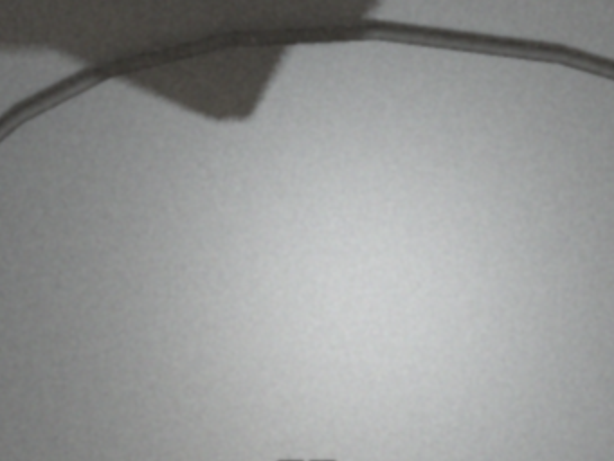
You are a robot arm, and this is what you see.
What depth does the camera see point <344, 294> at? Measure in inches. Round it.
Somewhere near 9 inches.
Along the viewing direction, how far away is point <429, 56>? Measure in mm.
215 millimetres, roughly.
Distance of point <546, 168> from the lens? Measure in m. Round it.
I'd estimate 0.23 metres.
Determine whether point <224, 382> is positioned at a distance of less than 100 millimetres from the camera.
no
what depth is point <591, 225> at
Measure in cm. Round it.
Point <591, 225> sits about 23 centimetres away.
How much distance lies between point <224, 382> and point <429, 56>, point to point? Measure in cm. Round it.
Somewhere around 12 centimetres.
